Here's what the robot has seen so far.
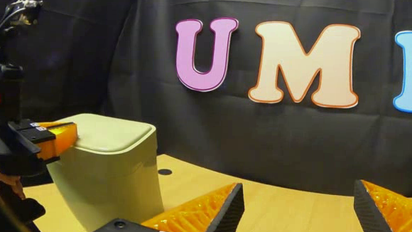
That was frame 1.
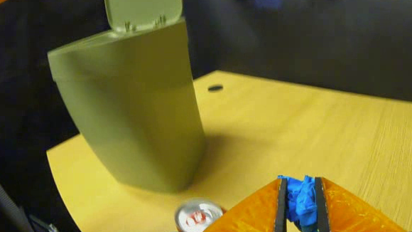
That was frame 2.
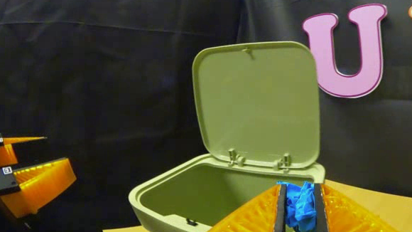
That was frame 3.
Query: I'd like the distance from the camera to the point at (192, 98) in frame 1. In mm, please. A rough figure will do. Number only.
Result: 897
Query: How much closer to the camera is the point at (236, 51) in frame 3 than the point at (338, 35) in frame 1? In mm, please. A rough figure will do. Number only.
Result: 261
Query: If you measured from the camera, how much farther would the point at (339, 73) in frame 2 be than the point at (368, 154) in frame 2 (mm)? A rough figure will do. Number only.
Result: 244
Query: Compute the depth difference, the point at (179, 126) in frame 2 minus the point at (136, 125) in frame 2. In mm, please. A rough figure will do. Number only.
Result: 70
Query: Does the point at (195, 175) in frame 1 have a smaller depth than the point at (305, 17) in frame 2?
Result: No
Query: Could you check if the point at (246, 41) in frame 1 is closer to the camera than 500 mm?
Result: No
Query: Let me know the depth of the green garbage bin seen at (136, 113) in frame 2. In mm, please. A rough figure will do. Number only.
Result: 284
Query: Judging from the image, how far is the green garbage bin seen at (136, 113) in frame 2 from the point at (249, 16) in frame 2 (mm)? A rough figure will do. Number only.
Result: 608
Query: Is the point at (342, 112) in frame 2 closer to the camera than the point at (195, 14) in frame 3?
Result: Yes
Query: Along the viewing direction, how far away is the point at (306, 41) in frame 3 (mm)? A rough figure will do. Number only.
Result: 683
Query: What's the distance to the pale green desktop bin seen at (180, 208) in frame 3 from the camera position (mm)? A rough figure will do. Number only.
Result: 332
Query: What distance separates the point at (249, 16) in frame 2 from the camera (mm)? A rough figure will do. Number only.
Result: 713
